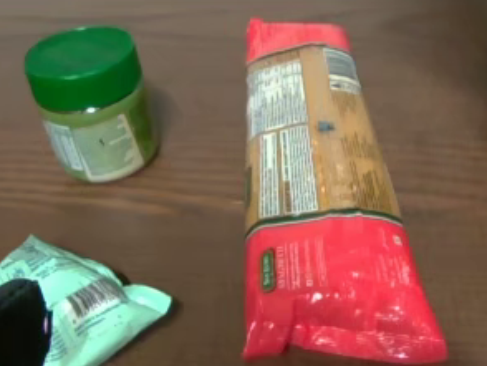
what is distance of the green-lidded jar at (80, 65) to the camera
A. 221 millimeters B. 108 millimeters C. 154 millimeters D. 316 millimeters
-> D
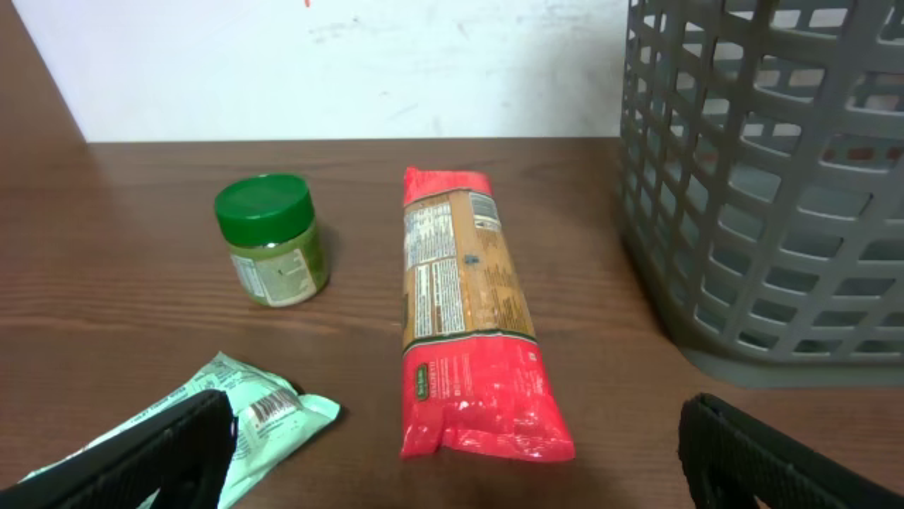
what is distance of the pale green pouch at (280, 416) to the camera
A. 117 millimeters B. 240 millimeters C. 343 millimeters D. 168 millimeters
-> B
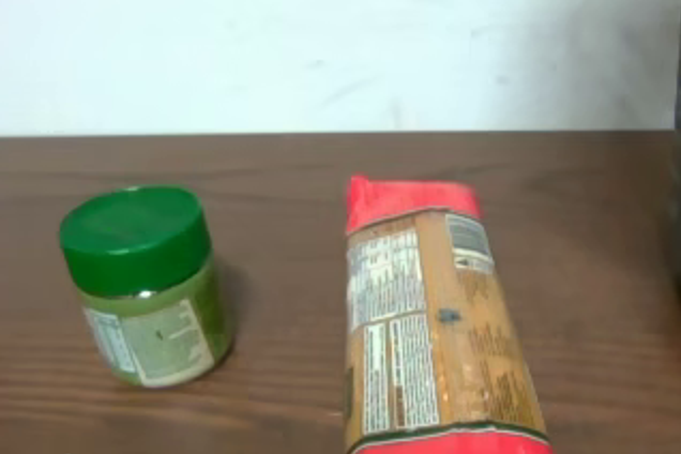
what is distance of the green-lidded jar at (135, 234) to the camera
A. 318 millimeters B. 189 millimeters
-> A
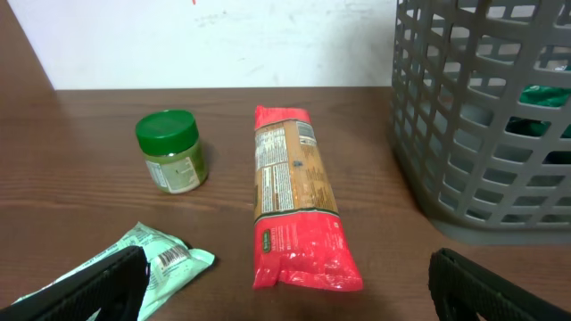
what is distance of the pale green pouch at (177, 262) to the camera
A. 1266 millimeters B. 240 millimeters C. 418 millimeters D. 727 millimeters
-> B
